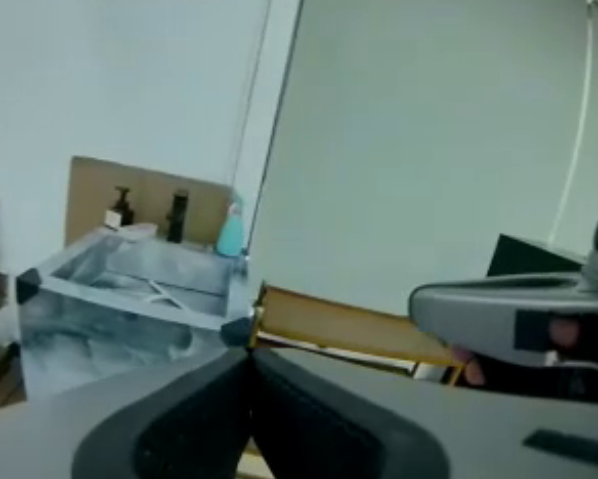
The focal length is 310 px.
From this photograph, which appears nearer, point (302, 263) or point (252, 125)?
point (252, 125)

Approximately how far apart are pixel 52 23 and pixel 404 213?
1.618 m

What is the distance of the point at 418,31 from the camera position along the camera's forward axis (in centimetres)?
114.5

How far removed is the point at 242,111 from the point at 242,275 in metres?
0.534

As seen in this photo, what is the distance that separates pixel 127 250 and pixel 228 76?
0.653 metres

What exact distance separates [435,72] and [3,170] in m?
1.834

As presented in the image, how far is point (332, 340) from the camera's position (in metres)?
0.891

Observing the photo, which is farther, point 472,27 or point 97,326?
point 472,27

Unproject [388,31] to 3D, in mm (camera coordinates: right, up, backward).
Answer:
(403, 848, -1122)

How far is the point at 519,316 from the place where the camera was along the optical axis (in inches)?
5.40

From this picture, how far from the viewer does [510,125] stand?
1364 millimetres

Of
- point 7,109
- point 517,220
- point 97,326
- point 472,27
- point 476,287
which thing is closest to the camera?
point 476,287

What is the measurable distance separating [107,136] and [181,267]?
524 millimetres

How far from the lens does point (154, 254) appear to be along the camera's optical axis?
2.861 feet

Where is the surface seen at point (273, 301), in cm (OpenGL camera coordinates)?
(-8.1, -20.7, -102.1)

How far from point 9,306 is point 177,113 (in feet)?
3.572

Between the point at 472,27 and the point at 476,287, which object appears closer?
the point at 476,287

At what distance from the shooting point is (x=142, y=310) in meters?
0.545

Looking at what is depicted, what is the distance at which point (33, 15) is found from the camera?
2.222ft

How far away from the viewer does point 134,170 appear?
0.915 metres

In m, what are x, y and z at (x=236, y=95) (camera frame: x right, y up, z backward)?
(-0.195, 0.474, -0.927)

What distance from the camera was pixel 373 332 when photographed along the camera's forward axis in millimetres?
1002

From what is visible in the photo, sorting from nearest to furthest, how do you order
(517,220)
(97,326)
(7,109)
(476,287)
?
(476,287)
(97,326)
(7,109)
(517,220)
